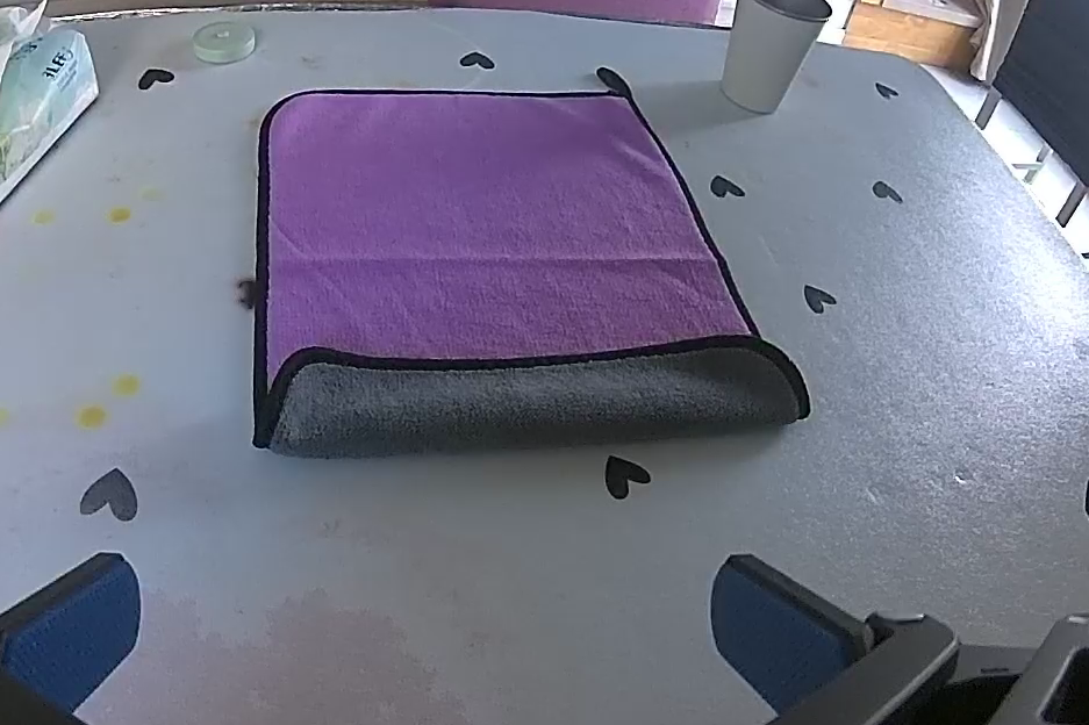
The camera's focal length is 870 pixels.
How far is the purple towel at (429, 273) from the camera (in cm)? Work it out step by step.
Actual size ≈ 28.9 cm
Edges: (259, 273), (728, 273)
Size in the image = 728 - 259 = 469 px
Depth = focal length * actual size / size in the image = 870 * 28.9 / 469 = 53.6 cm
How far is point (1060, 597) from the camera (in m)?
0.390
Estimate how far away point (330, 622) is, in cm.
36.2
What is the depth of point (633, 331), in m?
0.486
